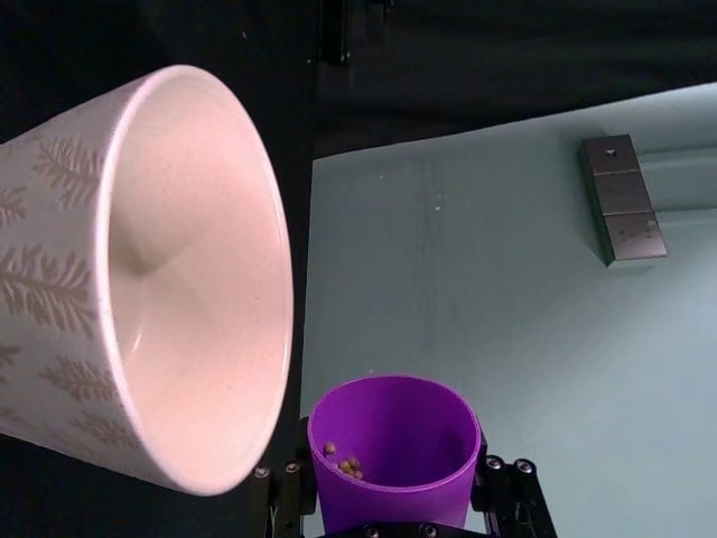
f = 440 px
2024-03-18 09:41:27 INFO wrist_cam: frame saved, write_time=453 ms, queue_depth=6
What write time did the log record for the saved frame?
453 ms
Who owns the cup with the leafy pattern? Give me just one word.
Unknown
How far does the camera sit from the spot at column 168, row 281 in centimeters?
~20.4 centimeters
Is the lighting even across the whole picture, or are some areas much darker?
Uneven, with some very dark areas
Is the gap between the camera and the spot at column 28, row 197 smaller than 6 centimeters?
Nope
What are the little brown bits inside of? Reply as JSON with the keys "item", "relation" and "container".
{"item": "small brown bits", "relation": "in", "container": "purple cup"}
